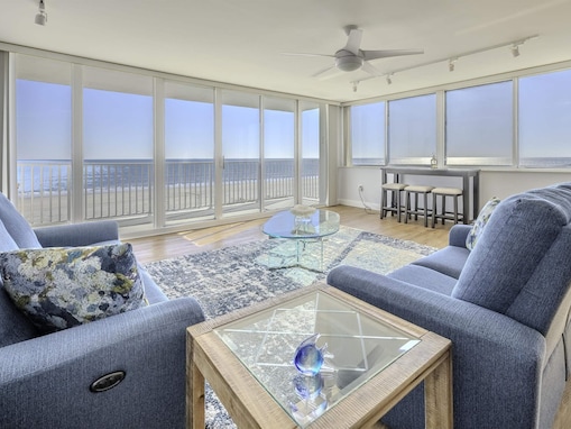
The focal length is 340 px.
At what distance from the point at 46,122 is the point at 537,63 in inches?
247

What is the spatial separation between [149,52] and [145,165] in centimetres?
177

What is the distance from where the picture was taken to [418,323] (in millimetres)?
1145

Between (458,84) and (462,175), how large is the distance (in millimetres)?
1561

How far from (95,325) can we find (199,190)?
16.5ft

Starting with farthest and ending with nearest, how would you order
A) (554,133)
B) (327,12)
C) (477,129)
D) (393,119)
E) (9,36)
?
1. (393,119)
2. (477,129)
3. (554,133)
4. (9,36)
5. (327,12)

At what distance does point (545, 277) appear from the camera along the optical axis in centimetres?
97

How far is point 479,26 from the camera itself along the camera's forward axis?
3.09m

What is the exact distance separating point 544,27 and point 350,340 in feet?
12.2

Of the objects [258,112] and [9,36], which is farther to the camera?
[258,112]

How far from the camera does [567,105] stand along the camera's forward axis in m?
4.35

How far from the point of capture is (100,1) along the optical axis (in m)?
2.77

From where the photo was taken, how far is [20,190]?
4.61 m

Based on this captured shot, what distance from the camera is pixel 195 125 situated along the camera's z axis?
5427mm

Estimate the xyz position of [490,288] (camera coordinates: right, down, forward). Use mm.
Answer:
(681, 243, 1082)

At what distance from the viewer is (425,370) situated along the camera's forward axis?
91 centimetres

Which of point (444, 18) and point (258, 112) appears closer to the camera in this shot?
point (444, 18)

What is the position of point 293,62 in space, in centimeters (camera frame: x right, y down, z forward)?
(11, -194, 431)

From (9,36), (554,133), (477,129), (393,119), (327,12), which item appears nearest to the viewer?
(327,12)

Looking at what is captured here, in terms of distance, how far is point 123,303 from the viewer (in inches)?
43.9

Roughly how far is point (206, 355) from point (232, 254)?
9.57 ft

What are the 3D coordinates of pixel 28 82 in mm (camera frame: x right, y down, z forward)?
(-3005, -1548, 4132)

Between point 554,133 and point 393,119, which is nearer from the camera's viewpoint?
point 554,133
